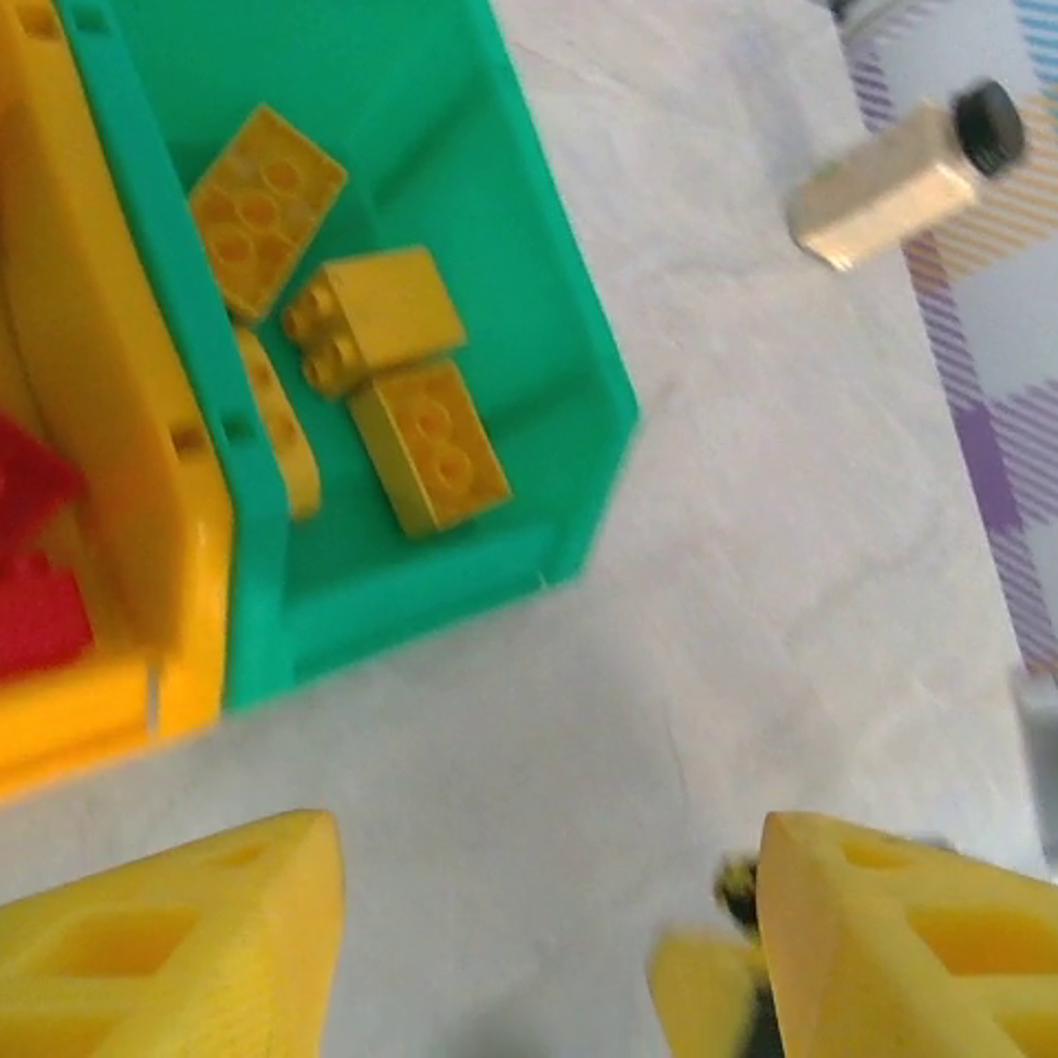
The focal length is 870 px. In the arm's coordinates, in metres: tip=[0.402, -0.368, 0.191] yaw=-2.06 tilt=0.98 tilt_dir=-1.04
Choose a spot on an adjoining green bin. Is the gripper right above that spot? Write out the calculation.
Adjoining green bin: at (404, 87)
Spot straight below the gripper: (145, 843)
Gap right in the picture ≈ 0.035 m
Gap up in the picture ≈ 0.225 m
Picture right, in the arm's axes = (cos(yaw), sin(yaw)) = (cos(-2.06), sin(-2.06)) = (-0.470, -0.883)
Picture up, in the arm's axes = (-sin(yaw), cos(yaw)) = (0.883, -0.470)
Move = gap right × picture right + gap up × picture up = 0.035 × (-0.470, -0.883) + 0.225 × (0.883, -0.470) = (0.182, -0.137) m
New position = tip + move = (0.402, -0.368) + (0.182, -0.137) = (0.584, -0.505) m
Length of the move = √(0.182² + (-0.137)²) = 0.228 m
Lined up (within 0.02 m)? 0.228 ≥ 0.02, so no
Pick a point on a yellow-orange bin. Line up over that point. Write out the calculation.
Yellow-orange bin: at (45, 320)
Spot straight below the gripper: (145, 843)
Gap right in the picture ≈ -0.048 m
Gap up in the picture ≈ 0.113 m
Picture right, in the arm's axes = (cos(yaw), sin(yaw)) = (cos(-2.06), sin(-2.06)) = (-0.470, -0.883)
Picture up, in the arm's axes = (-sin(yaw), cos(yaw)) = (0.883, -0.470)
Move = gap right × picture right + gap up × picture up = -0.048 × (-0.470, -0.883) + 0.113 × (0.883, -0.470) = (0.122, -0.011) m
New position = tip + move = (0.402, -0.368) + (0.122, -0.011) = (0.524, -0.379) m
Length of the move = √(0.122² + (-0.011)²) = 0.122 m
Lined up to begin with (within 0.02 m)? 0.122 ≥ 0.02, so no
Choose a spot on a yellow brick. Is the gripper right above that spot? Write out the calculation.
Yellow brick: at (417, 419)
Spot straight below the gripper: (145, 843)
Gap right in the picture ≈ 0.057 m
Gap up in the picture ≈ 0.123 m
Picture right, in the arm's axes = (cos(yaw), sin(yaw)) = (cos(-2.06), sin(-2.06)) = (-0.470, -0.883)
Picture up, in the arm's axes = (-sin(yaw), cos(yaw)) = (0.883, -0.470)
Move = gap right × picture right + gap up × picture up = 0.057 × (-0.470, -0.883) + 0.123 × (0.883, -0.470) = (0.082, -0.108) m
New position = tip + move = (0.402, -0.368) + (0.082, -0.108) = (0.484, -0.476) m
Length of the move = √(0.082² + (-0.108)²) = 0.136 m
Lined up (within 0.02 m)? 0.136 ≥ 0.02, so no
